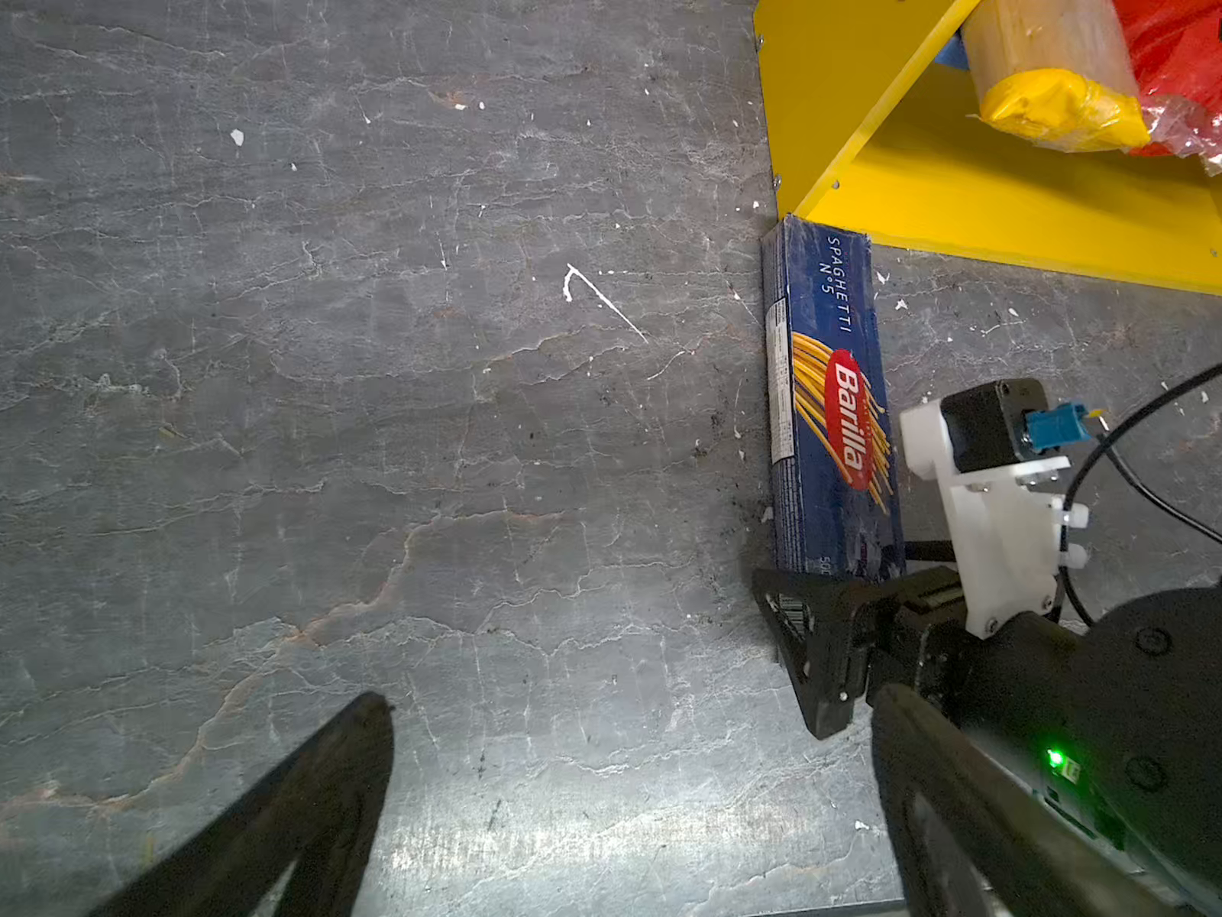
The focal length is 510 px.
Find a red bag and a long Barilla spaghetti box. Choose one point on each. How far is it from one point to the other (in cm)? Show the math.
Red bag: pixel (1197, 43), depth ≈ 23.3 cm
Long Barilla spaghetti box: pixel (836, 507), depth ≈ 30.0 cm
Difference across the image ≈ 24.8 cm
Depth difference = 30.0 - 23.3 = 6.7 cm
Distance = √(difference across the image² + depth difference²) = √(24.8² + 6.7²) = 25.7 cm
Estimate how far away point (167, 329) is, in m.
0.264
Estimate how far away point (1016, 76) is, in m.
0.219
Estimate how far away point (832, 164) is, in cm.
32.6
